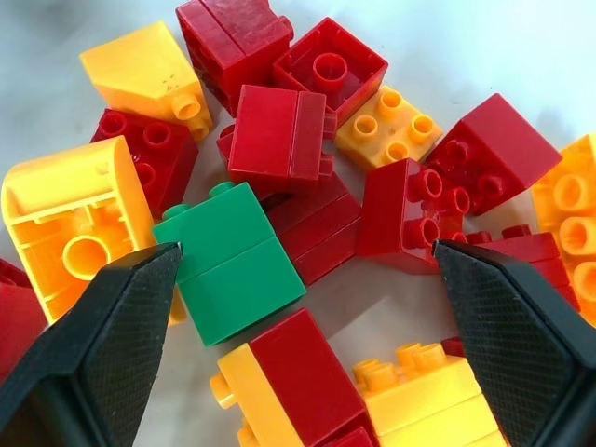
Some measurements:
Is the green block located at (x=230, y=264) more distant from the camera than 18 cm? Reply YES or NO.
NO

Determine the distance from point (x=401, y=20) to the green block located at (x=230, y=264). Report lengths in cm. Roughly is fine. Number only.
14

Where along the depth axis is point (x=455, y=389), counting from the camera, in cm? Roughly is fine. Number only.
10

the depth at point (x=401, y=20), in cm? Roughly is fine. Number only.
17

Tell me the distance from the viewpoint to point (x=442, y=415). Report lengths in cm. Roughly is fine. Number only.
10

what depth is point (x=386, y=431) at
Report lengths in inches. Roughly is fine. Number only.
4

